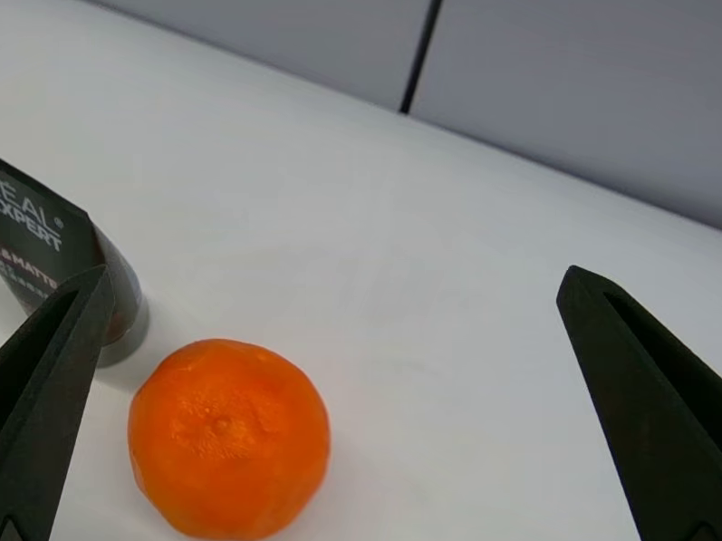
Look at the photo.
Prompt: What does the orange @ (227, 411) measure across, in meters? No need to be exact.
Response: Roughly 0.07 m.

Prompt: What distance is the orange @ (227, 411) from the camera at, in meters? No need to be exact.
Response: Close to 0.19 m.

